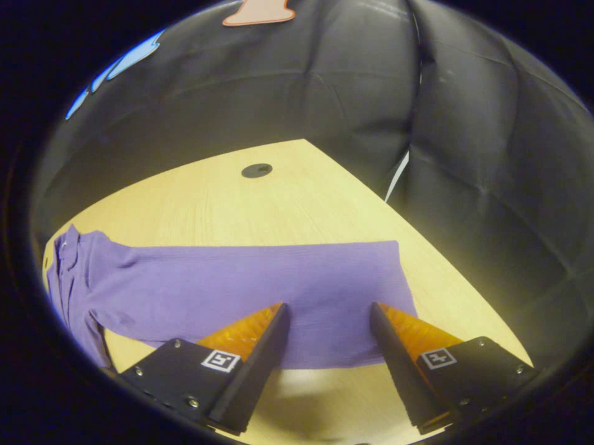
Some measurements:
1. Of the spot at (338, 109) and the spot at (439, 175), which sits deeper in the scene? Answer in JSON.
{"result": "spot at (338, 109)"}
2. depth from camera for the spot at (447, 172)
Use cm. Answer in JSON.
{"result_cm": 30.0}
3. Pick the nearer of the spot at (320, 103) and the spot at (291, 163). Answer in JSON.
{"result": "spot at (291, 163)"}
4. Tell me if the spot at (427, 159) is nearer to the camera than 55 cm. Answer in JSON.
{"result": true}
